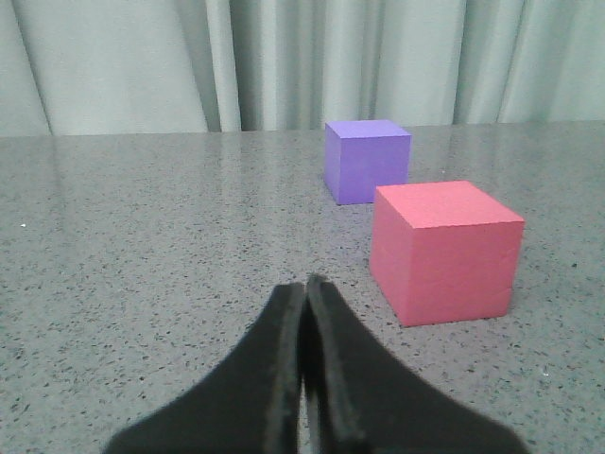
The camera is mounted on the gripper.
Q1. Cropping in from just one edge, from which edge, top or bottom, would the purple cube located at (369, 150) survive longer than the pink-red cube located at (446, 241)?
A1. Bottom.

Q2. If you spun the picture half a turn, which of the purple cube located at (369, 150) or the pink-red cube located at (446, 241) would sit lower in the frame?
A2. The purple cube.

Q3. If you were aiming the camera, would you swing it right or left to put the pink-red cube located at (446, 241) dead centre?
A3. Right.

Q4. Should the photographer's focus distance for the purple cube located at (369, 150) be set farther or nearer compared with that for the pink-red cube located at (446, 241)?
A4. Farther.

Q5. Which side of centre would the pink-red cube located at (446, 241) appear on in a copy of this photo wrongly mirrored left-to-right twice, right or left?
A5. Right.

